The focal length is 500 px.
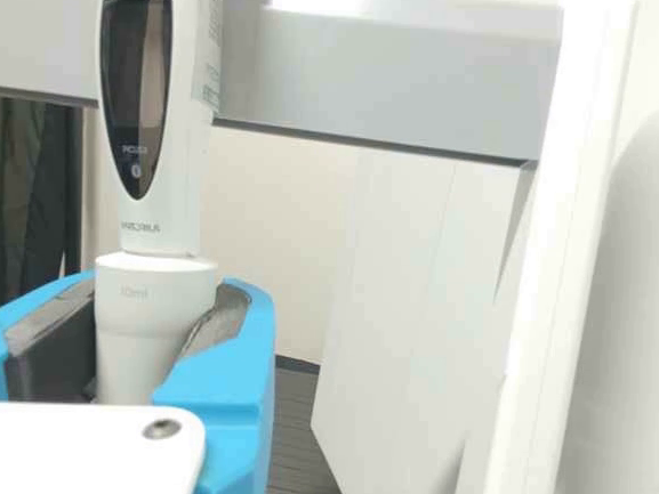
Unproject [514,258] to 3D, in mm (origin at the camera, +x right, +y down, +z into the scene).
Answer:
(62, 4, 169)

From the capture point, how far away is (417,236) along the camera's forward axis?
1.095ft

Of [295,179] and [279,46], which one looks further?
[295,179]

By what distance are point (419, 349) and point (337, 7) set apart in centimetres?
21.6

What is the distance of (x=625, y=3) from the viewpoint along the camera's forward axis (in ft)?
0.502

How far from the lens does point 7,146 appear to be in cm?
111.9

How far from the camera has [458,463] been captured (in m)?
0.267

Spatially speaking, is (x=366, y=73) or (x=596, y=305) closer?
(x=366, y=73)

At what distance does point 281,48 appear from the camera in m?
0.169

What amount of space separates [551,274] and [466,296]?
0.396 feet

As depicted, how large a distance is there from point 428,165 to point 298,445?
1.204 feet

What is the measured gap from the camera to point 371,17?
0.538 ft

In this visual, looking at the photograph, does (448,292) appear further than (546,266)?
Yes

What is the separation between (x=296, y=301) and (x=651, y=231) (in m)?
0.926

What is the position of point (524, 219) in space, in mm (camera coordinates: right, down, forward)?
(64, -9, 166)

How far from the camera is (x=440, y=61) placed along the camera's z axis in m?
0.163

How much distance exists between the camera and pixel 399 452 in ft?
1.073

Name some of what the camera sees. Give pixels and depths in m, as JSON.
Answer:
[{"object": "pipette", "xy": [153, 219], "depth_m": 0.105}]
